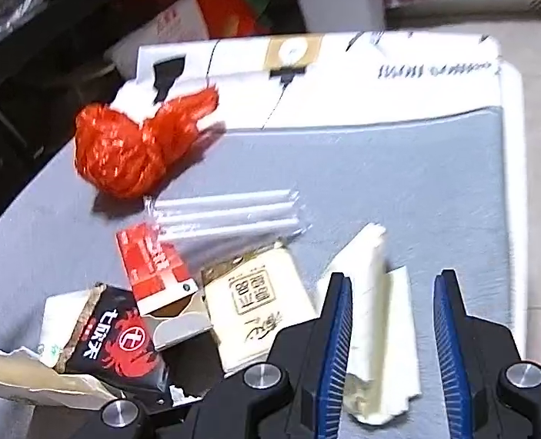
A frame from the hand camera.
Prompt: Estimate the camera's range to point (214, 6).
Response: 90.0 centimeters

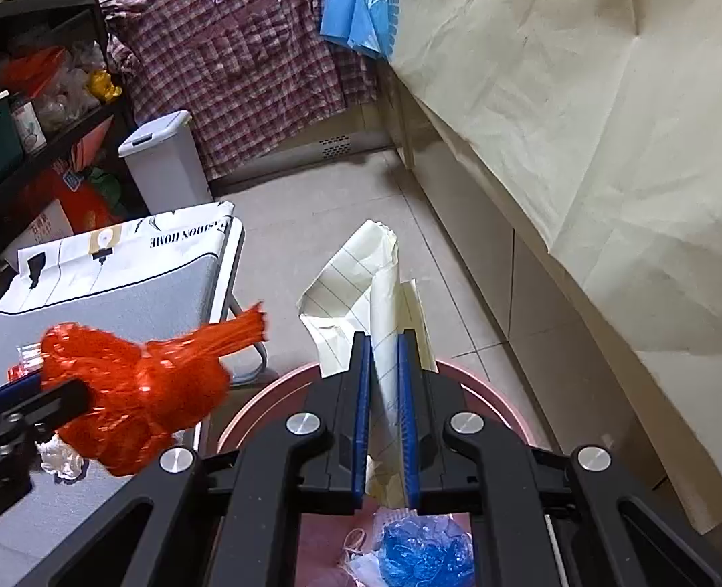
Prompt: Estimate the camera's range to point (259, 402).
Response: 34.3 centimeters

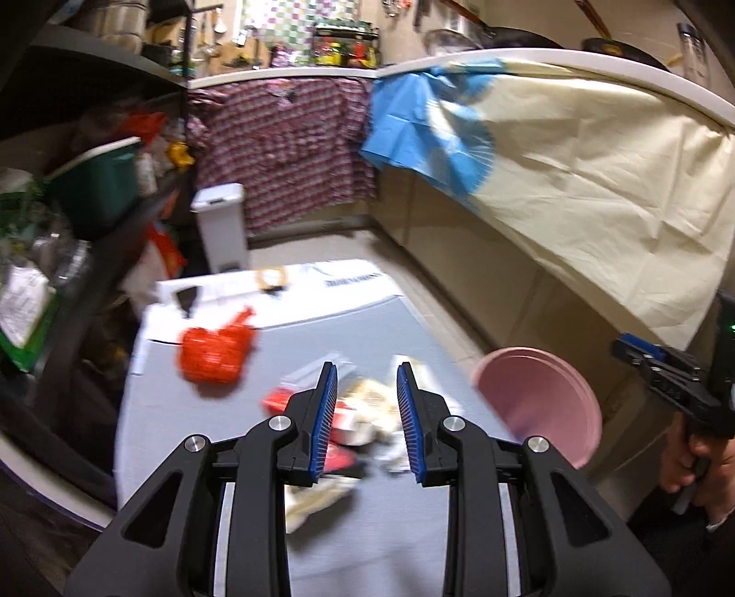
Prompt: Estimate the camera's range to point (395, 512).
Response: 22.0 centimeters

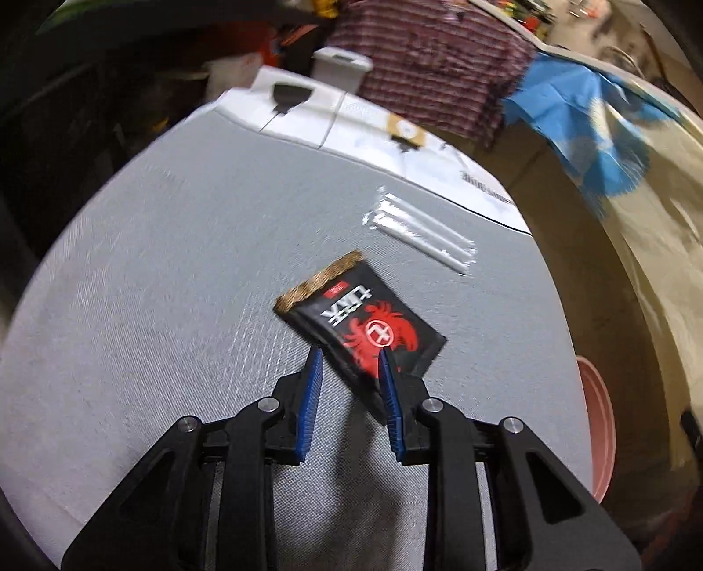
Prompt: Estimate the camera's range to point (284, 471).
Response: 9.7 centimeters

